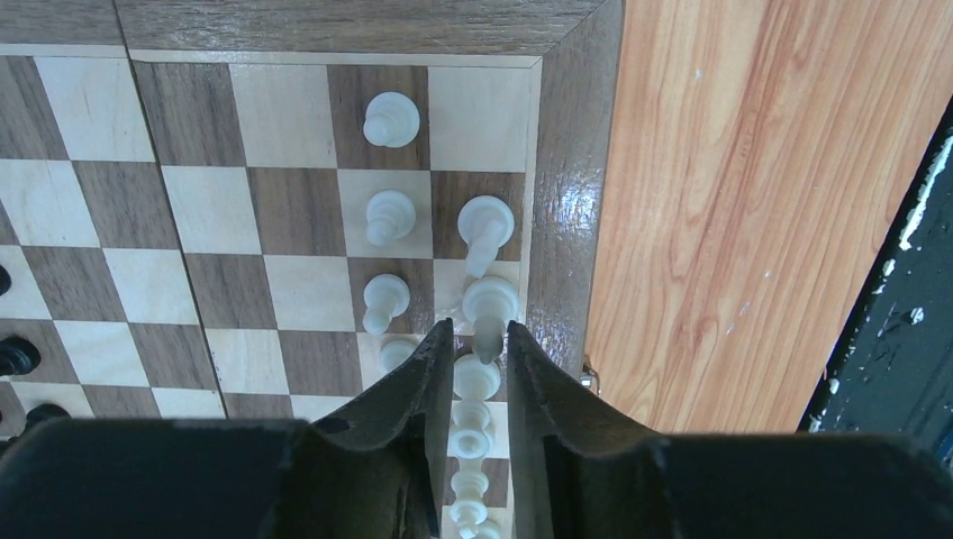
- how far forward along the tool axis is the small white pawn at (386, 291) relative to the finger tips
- 20 millimeters from the fingertips.
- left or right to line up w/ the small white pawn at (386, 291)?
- Left, as far as I can tell.
